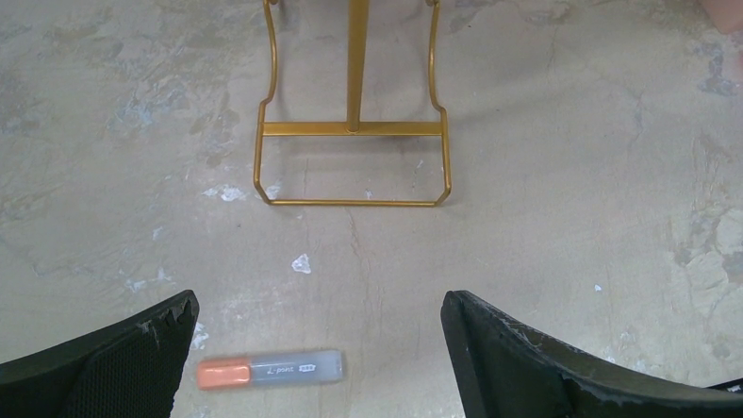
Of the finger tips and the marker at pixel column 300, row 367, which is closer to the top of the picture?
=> The finger tips are closer to the top edge than the marker at pixel column 300, row 367.
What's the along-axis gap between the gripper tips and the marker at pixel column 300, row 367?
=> Approximately 55 mm.
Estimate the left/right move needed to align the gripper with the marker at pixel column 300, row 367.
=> 31 mm to the left, more or less.
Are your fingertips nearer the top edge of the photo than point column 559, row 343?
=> Yes.
